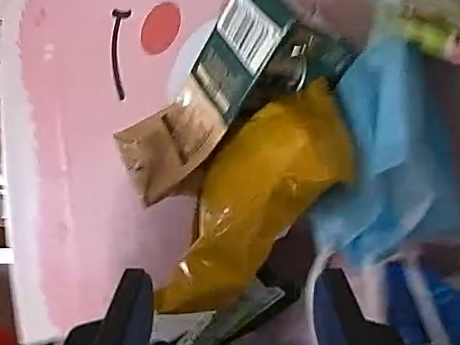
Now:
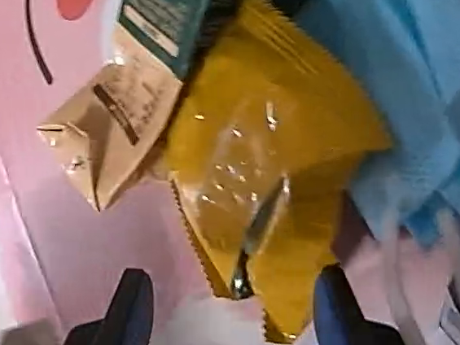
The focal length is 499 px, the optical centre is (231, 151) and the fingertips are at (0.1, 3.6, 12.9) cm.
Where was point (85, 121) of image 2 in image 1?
[151, 139]
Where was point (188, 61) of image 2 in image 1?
[233, 116]
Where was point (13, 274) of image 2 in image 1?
[48, 250]
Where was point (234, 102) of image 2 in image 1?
[256, 150]
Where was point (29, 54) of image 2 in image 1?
[109, 70]
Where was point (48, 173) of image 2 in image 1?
[103, 172]
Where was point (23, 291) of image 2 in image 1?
[53, 267]
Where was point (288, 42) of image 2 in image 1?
[304, 120]
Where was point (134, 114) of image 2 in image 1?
[188, 143]
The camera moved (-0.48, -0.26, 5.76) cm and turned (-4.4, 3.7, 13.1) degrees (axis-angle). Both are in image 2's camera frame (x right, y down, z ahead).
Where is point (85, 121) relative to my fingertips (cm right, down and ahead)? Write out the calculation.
Same point in image 1: (151, 139)
Lens distortion: too large to triangulate
Depth by eye ~ 14.6 cm
Right of the camera = (x - centre x) * depth / focal length = (85 - 231) * 14.6 / 499 = -4.3 cm
Down from the camera = (y - centre y) * depth / focal length = (121 - 151) * 14.6 / 499 = -0.9 cm
From the fingertips = (right, down, depth) - fingertips = (-4.3, -0.9, 14.6) - (0.1, 3.6, 12.9) = (-4.4, -4.5, 1.7) cm
Would the fingertips close on that exact spot? no
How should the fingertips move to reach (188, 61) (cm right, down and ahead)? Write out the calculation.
Same point in image 1: (233, 116)
Lens distortion: small
Corrected for the turn = (233, 116) rotated by (4.4, -3.7, -13.1) degrees = (188, 82)
Disparity in y = 82 - 61 = 21 px
Pixels from centre = 82 - 151 = -69 px
Depth = (focal length * move down - pixels from centre * move ahead) / disparity = (499 * (-0.26) - (-69) * 5.76) / 21 = (-129.74 - (-397.44)) / 21 = 267.7 / 21 = 12.7 cm
Right of the camera = (x - centre x) * depth / focal length = (188 - 231) * 12.7 / 499 = -1.1 cm
Down from the camera = (y - centre y) * depth / focal length = (61 - 151) * 12.7 / 499 = -2.3 cm
From the fingertips = (right, down, depth) - fingertips = (-1.1, -2.3, 12.7) - (0.1, 3.6, 12.9) = (-1.2, -5.9, -0.2) cm
Would the fingertips close on that exact spot? no
